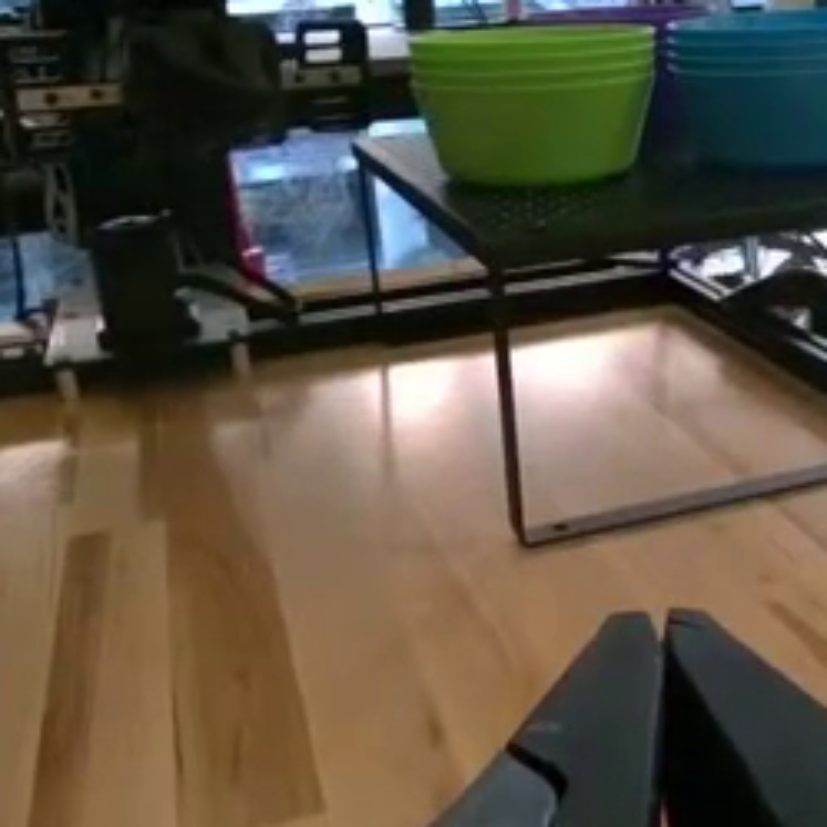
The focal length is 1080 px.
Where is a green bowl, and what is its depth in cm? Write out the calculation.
Position in the image: (539, 134)
Edge pixels: (432, 140), (641, 127)
Size in the image = sqrt((641 - 432)**2 + (140 - 127)**2) = 209 px
Real size ~ 10.5 cm
Distance = focal length * real size / size in the image = 1080 * 10.5 / 209 = 54.3 cm
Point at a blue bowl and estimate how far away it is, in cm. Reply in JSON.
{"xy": [768, 121], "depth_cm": 49.9}
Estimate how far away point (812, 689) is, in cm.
37.9
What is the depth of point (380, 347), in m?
0.74
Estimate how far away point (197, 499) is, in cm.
53.8
